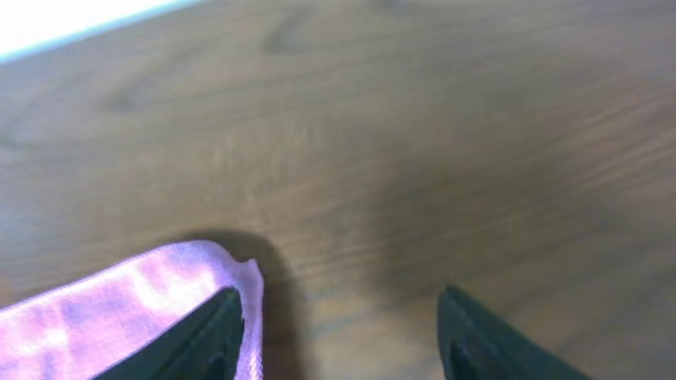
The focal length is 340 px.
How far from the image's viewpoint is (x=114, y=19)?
1.104 feet

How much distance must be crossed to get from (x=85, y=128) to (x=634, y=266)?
38.8 cm

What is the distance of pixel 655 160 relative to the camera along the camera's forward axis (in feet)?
0.611

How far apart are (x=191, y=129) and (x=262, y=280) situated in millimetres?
133

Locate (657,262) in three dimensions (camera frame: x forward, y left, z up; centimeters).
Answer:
(16.8, -15.9, -3.6)

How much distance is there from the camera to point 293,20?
287 mm

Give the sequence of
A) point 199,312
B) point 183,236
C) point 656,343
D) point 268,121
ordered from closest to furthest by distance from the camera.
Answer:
point 199,312 < point 656,343 < point 183,236 < point 268,121

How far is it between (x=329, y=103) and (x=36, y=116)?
0.270 metres

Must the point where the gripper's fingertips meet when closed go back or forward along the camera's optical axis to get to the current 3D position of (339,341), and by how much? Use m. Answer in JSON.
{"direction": "forward", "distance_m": 0.088}

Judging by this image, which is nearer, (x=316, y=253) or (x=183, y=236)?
(x=316, y=253)

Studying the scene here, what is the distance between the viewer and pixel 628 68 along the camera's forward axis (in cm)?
21.1

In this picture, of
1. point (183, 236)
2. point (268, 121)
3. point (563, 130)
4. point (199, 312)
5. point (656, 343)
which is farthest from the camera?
point (268, 121)

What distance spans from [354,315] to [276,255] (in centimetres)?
5.8

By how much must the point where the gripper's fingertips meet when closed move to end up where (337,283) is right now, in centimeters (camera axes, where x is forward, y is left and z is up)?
(10.0, -0.2, -1.9)

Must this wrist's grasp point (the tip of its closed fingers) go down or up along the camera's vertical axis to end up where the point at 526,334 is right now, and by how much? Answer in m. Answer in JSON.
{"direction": "down", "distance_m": 0.037}

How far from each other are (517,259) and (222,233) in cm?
17.4

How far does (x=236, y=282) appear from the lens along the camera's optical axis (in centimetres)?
19.8

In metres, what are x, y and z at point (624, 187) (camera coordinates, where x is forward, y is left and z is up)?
(0.184, -0.157, 0.001)

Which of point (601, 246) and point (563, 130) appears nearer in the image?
point (601, 246)

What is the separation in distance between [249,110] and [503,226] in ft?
0.620

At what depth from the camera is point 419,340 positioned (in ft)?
0.574

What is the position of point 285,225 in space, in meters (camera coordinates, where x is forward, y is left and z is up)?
(0.215, 0.031, -0.023)

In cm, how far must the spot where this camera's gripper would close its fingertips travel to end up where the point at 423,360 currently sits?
10.2

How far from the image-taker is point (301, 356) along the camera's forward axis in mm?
183

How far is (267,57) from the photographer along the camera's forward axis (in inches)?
10.84

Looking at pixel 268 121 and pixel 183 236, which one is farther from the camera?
pixel 268 121

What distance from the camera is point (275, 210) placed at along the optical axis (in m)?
0.220
